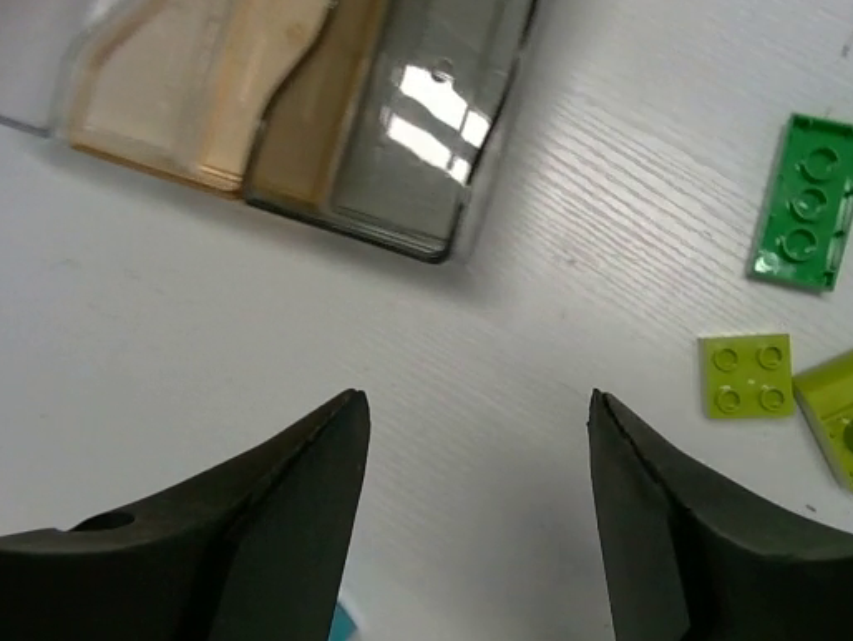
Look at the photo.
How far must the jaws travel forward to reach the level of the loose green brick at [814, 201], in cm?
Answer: 11.8
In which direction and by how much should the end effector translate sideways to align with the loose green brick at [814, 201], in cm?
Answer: 12.6 to the right
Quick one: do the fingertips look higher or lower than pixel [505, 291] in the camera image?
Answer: lower
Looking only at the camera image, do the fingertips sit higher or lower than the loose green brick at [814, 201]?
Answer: lower
